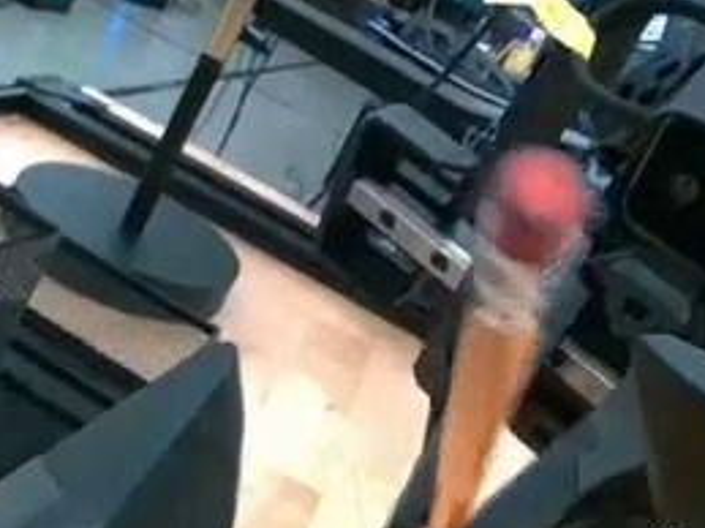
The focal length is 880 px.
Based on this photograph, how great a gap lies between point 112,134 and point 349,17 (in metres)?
0.725

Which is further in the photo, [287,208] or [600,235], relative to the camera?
[287,208]

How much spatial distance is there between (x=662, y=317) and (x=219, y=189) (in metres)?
0.582

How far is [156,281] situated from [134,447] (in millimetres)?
447

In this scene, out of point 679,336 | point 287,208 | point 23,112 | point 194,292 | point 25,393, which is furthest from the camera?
point 287,208

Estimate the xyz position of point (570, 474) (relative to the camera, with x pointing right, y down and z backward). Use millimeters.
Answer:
(49, 47, -202)

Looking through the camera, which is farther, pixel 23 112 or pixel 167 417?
pixel 23 112

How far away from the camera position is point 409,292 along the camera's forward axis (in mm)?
271

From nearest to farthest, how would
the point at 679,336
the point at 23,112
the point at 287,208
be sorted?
the point at 679,336 < the point at 23,112 < the point at 287,208

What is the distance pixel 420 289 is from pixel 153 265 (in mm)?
304

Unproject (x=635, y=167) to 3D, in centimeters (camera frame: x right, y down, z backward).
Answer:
(7.4, -2.5, -22.8)

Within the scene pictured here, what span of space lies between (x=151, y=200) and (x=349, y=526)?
0.246 m

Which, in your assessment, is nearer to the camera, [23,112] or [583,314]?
[583,314]

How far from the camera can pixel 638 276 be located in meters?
0.230

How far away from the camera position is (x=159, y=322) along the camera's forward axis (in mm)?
520

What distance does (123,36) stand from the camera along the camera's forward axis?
5258 millimetres

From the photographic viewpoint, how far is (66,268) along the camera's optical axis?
1.647ft

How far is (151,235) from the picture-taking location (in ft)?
1.854

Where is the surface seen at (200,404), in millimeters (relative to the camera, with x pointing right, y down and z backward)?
(-15, 14, -88)

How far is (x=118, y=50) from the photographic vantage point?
5.032 meters

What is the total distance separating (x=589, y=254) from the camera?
0.783 feet

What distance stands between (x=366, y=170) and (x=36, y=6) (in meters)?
5.290

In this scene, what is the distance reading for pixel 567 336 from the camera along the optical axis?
0.239 meters
